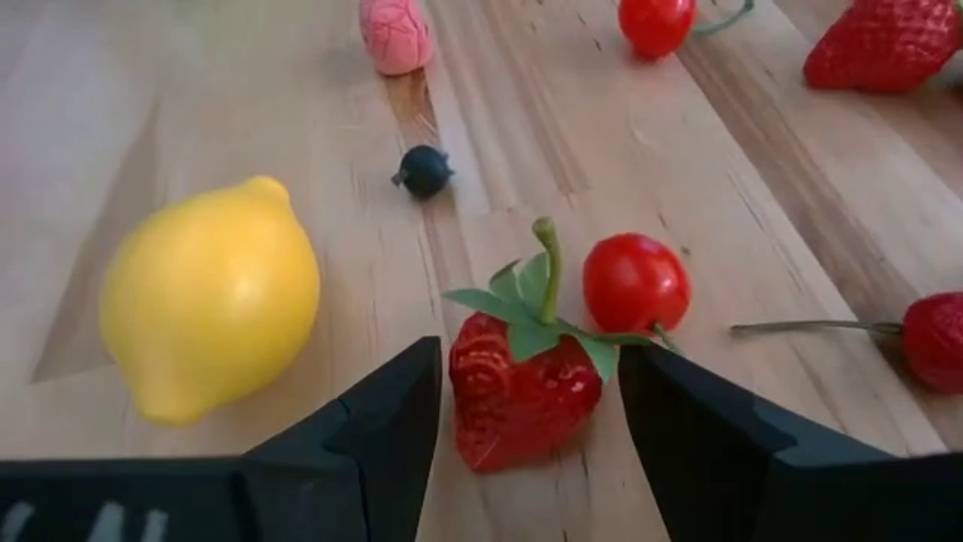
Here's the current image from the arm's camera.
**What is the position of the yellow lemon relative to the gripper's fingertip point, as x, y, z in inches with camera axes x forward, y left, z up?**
(-0.4, 2.7, 0.5)

